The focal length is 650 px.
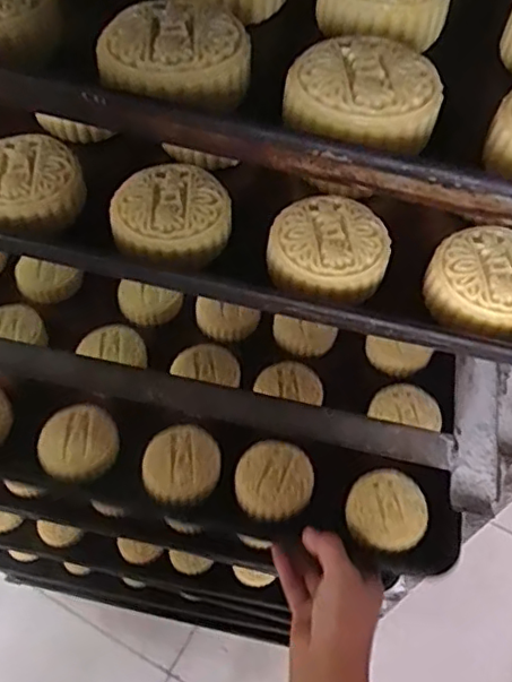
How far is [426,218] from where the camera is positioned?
0.42 meters

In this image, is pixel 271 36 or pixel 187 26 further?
pixel 271 36

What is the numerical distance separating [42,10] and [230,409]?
32.3 centimetres

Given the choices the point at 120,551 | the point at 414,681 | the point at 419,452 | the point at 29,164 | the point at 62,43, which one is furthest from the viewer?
the point at 414,681

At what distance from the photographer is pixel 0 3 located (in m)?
0.28

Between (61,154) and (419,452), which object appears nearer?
(61,154)

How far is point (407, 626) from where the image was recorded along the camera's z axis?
1324 millimetres

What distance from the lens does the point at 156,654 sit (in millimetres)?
1285

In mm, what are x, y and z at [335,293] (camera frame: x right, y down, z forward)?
(42, -25, 344)

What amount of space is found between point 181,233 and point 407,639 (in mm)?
1216

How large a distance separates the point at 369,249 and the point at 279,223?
0.05 meters

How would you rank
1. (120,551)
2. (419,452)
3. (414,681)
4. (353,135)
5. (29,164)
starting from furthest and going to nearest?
(414,681)
(120,551)
(419,452)
(29,164)
(353,135)

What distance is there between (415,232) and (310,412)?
17.9cm

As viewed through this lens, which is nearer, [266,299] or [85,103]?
[85,103]

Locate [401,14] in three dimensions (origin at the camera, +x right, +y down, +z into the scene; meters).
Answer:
(0.071, -0.159, 0.314)

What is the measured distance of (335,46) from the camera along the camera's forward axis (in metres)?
0.28

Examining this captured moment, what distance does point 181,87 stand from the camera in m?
0.27

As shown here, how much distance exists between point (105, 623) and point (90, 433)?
0.89 metres

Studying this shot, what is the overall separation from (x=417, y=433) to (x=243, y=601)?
53.3 centimetres

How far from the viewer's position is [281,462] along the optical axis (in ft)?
1.86

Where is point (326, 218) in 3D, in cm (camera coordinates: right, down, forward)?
(3.9, -6.8, 36.2)

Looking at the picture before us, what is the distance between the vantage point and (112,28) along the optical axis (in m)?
0.28

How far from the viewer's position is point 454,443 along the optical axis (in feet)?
1.74
